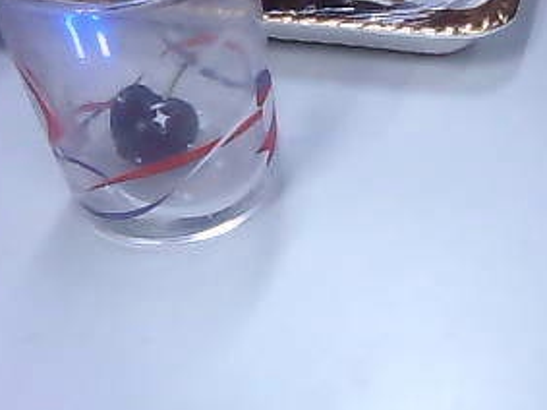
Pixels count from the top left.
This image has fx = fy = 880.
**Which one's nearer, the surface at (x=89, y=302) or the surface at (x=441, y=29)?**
The surface at (x=89, y=302)

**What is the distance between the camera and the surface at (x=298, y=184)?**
12.4 inches

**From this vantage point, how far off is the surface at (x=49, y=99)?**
10.6 inches

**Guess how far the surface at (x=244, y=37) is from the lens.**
10.5 inches

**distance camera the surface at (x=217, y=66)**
10.4 inches

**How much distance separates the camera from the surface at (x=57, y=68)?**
10.2 inches

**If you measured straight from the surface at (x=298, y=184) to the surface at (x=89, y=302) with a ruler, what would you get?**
3.2 inches

